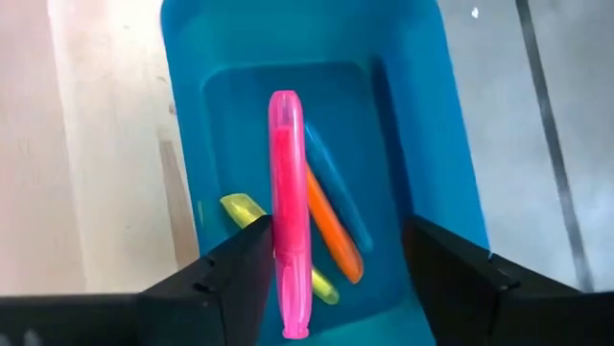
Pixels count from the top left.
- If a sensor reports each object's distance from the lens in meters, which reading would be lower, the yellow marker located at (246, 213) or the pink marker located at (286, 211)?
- The pink marker
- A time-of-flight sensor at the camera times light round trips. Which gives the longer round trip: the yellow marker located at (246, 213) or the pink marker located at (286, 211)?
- The yellow marker
